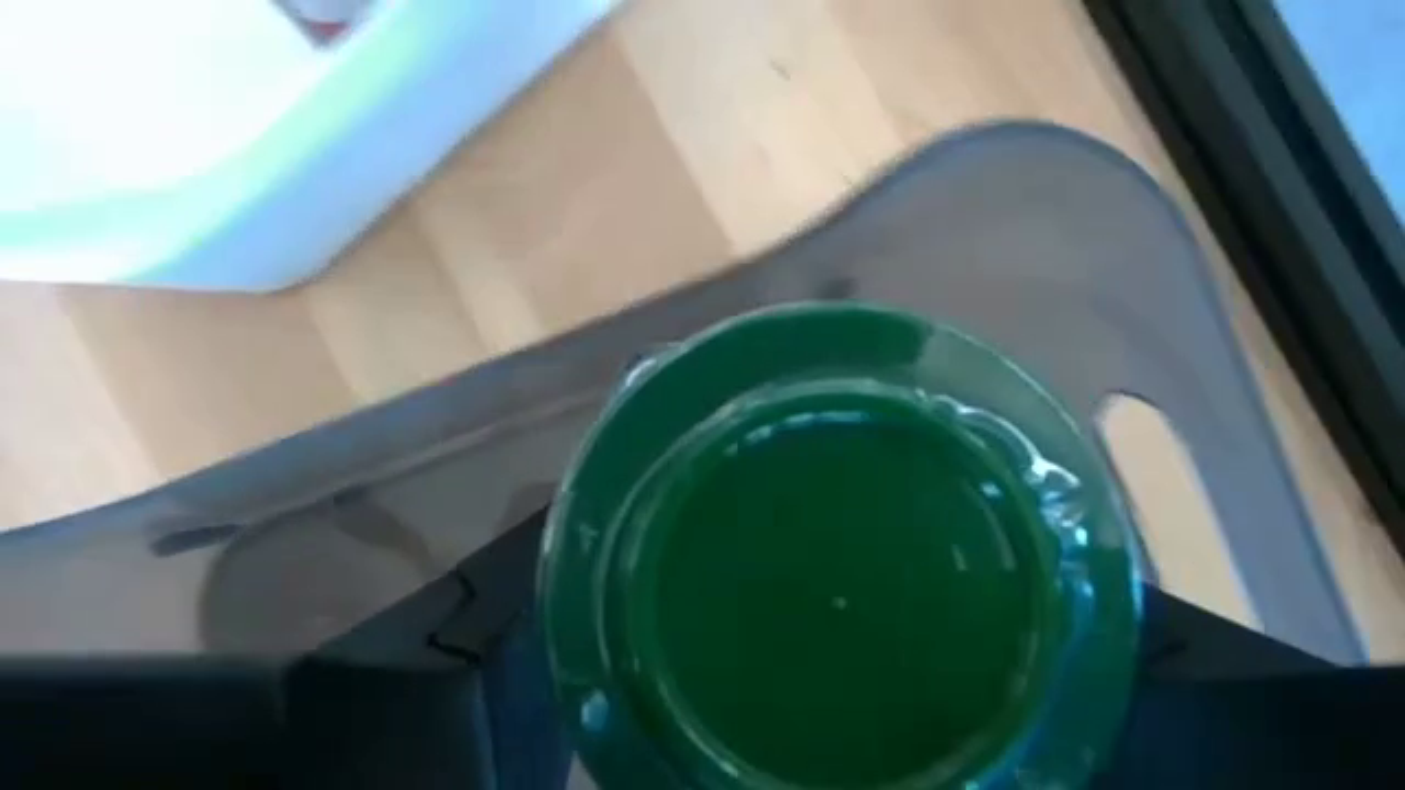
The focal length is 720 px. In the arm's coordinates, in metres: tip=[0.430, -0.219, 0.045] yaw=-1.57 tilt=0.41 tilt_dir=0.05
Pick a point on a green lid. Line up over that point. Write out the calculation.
Green lid: at (846, 547)
Going straight down, the gripper lands at: (768, 512)
Gap right in the picture ≈ 0.003 m
Gap up in the picture ≈ 0.003 m
Picture right, in the arm's axes = (cos(yaw), sin(yaw)) = (cos(-1.57), sin(-1.57)) = (0.001, -1.000)
Picture up, in the arm's axes = (-sin(yaw), cos(yaw)) = (1.000, 0.001)
Move = gap right × picture right + gap up × picture up = 0.003 × (0.001, -1.000) + 0.003 × (1.000, 0.001) = (0.003, -0.003) m
Target = tip + move = (0.430, -0.219) + (0.003, -0.003) = (0.433, -0.222) m
Length of the move = √(0.003² + (-0.003)²) = 0.004 m
Lined up before the move (within 0.02 m)? 0.004 < 0.02, so yes
